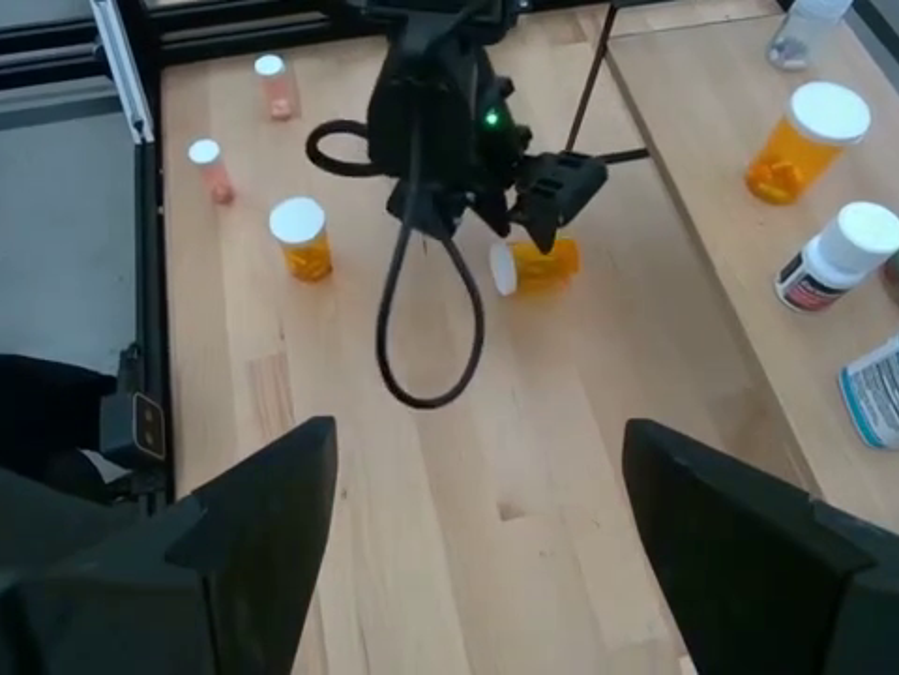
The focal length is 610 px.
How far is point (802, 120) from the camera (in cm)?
35.3
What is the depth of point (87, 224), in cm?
158.3
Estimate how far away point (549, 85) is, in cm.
65.3
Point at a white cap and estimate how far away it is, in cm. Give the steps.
Position in the image: (828, 109)
Opposite edges: (789, 112), (869, 112)
Apparent span = 869 - 789 = 80 px
Physical span ≈ 4.6 cm
Depth = focal length * physical span / apparent span = 610 * 4.6 / 80 = 35.1 cm
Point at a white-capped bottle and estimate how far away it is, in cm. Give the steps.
Position in the image: (836, 261)
Opposite edges: (816, 236), (860, 280)
Apparent span = sqrt((860 - 816)^2 + (280 - 236)^2) = 62 px
Physical span ≈ 3.4 cm
Depth = focal length * physical span / apparent span = 610 * 3.4 / 62 = 33.5 cm
